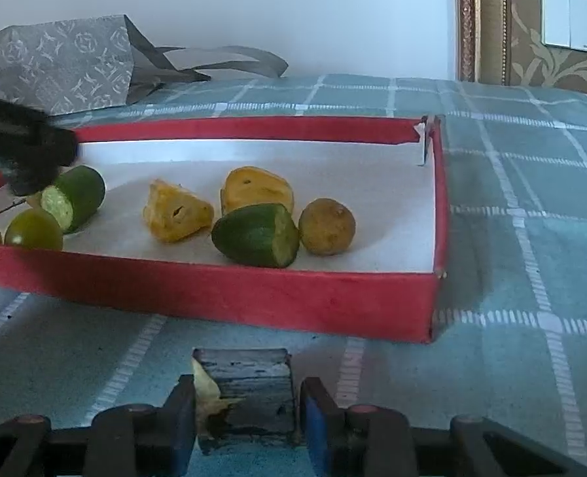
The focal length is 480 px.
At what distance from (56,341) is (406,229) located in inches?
7.57

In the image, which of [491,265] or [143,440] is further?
[491,265]

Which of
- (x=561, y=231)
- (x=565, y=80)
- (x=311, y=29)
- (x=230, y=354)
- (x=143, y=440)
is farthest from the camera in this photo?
(x=311, y=29)

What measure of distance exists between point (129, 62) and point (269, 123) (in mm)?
290

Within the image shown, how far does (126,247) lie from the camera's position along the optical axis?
0.274 metres

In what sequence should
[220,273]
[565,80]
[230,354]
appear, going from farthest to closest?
[565,80]
[220,273]
[230,354]

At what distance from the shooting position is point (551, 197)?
306mm

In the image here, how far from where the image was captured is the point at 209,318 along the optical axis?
0.213 meters

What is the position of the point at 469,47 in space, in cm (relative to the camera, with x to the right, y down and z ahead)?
(25.9, -27.8, 63.9)

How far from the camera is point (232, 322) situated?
21.1 centimetres

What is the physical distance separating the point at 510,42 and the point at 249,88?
39.1 centimetres

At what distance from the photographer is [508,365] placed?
17.9cm

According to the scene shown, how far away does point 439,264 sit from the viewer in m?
0.189

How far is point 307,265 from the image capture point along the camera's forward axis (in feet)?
0.799

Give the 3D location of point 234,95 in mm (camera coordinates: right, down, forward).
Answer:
(-69, -174, 573)

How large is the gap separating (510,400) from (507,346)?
0.030 metres

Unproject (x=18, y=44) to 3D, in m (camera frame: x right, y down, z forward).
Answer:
(-0.354, -0.264, 0.534)

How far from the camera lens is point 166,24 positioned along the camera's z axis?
2.632 ft

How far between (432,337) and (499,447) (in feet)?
0.400

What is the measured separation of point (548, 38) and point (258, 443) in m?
0.717

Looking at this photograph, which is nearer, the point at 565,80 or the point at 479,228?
the point at 479,228

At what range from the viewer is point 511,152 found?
0.376 m

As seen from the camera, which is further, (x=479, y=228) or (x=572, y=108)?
(x=572, y=108)
